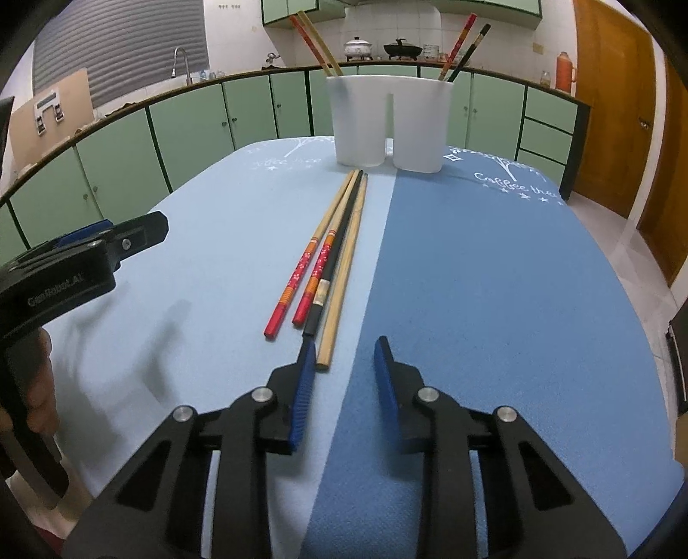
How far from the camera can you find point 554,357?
0.371 ft

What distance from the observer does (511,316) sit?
13.8cm

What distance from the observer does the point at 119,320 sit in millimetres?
146

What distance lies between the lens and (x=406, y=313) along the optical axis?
14.6 centimetres

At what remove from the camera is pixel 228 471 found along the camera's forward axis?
0.05 m

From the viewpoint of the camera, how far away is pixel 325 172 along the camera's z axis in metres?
0.31

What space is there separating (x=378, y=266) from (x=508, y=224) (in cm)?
14.5

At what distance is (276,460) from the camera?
90 mm

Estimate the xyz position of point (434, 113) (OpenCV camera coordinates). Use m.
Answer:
(0.102, -0.191, 0.244)

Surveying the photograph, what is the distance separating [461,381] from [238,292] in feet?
0.47

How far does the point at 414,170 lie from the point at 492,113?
1596 millimetres

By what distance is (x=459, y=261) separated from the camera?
6.95 inches

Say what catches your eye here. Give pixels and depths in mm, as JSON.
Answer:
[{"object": "white two-cup holder", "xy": [419, 123], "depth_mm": 259}, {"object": "darker blue mat", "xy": [495, 280], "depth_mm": 161}]

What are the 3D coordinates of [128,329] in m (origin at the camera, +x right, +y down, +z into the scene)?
(-0.156, 0.035, 0.141)

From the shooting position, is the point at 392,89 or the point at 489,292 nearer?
the point at 489,292

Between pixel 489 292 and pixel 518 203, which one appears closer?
pixel 489 292

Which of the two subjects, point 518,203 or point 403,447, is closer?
point 403,447

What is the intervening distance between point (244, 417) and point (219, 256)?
0.16 m
